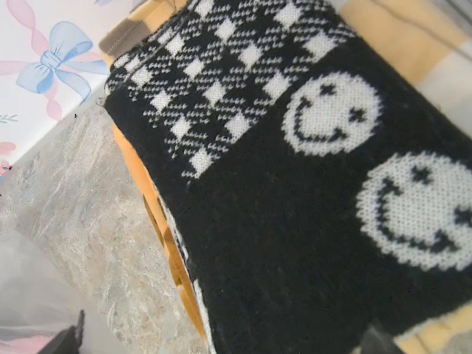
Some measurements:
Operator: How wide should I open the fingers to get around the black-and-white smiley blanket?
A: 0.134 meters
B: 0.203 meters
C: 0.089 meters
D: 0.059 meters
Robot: B
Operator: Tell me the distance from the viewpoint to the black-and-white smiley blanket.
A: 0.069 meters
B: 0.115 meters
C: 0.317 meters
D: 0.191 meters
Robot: D
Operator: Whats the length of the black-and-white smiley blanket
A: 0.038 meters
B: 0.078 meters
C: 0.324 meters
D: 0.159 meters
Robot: C
